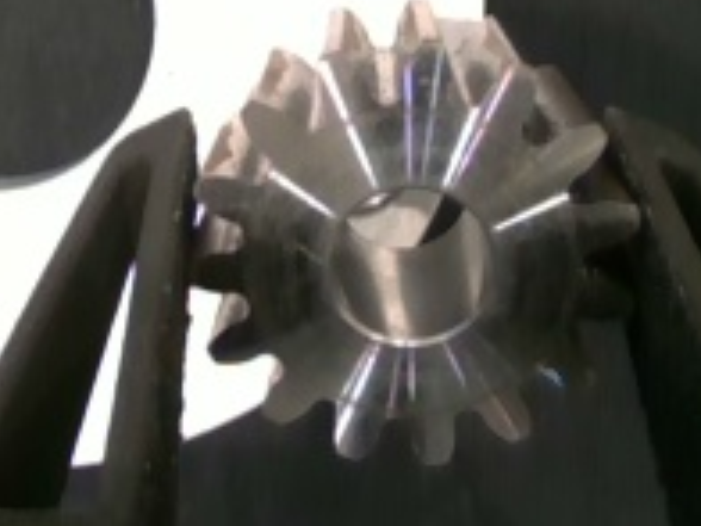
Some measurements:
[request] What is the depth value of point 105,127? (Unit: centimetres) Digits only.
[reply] 16.3
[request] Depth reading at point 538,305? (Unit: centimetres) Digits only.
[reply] 10.7
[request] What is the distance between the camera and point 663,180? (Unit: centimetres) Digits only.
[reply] 10.6
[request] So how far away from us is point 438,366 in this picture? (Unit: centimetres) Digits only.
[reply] 10.9
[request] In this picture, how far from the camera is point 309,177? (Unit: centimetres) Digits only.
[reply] 10.5
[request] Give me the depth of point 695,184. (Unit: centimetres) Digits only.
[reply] 10.5
